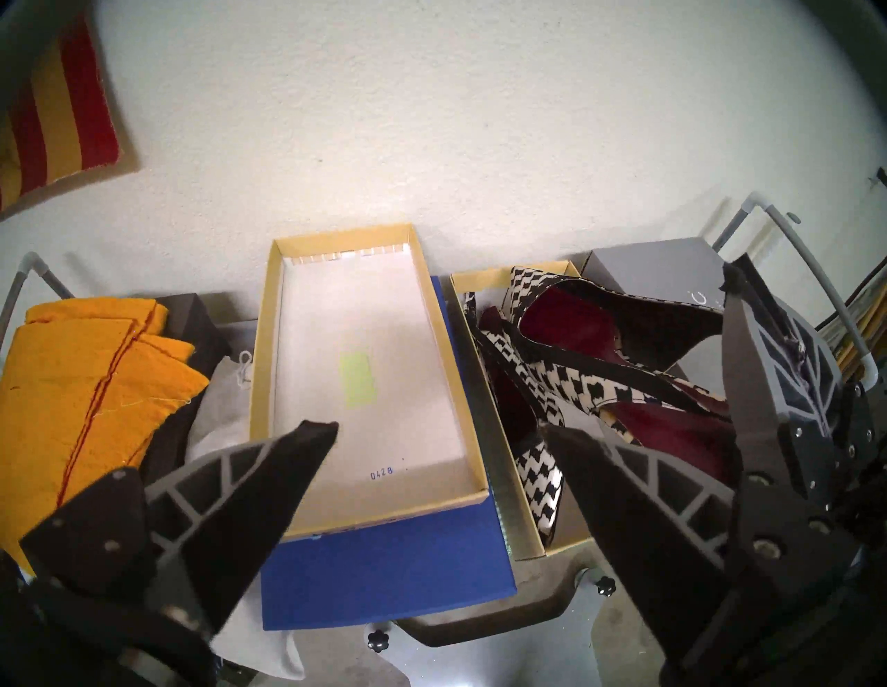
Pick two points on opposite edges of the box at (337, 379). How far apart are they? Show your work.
Real span ~ 16.0 cm
Endpoints: (251, 397), (453, 355)
Apparent span = sqrt((453 - 251)**2 + (397 - 355)**2) = 206 px
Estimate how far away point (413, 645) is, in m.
0.817
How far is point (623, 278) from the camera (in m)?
0.342
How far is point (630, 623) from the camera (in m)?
0.929
